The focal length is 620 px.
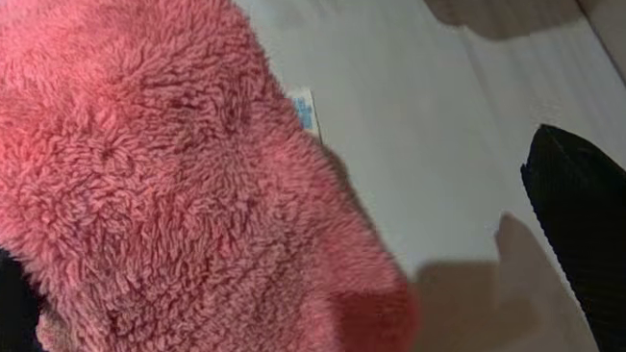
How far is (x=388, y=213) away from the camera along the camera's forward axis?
9.56 inches

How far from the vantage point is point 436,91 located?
10.18 inches

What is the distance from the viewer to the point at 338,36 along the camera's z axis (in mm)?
260

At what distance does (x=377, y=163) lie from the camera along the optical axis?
0.247 meters

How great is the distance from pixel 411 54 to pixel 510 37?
0.043m

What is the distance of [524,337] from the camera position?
0.780 ft

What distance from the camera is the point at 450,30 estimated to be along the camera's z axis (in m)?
0.266

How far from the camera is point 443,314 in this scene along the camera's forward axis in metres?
0.236

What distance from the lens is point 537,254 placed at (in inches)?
9.71

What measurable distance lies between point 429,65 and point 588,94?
2.63 inches

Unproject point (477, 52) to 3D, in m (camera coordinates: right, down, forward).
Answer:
(0.068, -0.052, 0.265)

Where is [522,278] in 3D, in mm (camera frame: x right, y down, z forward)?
(79, 39, 243)

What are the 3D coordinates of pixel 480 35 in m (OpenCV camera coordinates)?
(0.070, -0.059, 0.267)

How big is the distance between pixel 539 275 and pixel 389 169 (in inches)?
2.73

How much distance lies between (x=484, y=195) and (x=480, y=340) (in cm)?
5.5

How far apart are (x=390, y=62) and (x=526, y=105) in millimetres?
58

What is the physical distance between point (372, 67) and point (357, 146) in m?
0.035

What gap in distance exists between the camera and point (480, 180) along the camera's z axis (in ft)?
0.822
